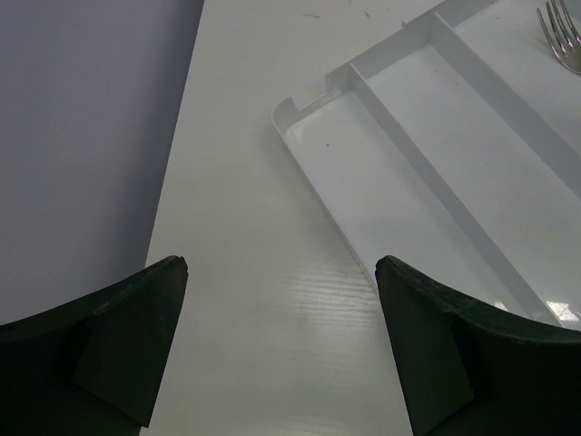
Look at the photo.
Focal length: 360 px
1. how much distance between gripper fingers and the tray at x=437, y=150
[cm] Round it.
roughly 19 centimetres
2. In the left-right direction, how far is the silver fork from the fingers (cm)? Round it.
22 centimetres right
3. How far forward along the approach axis does the silver fork sit relative to the gripper's fingertips (cm)? Round it.
roughly 20 centimetres
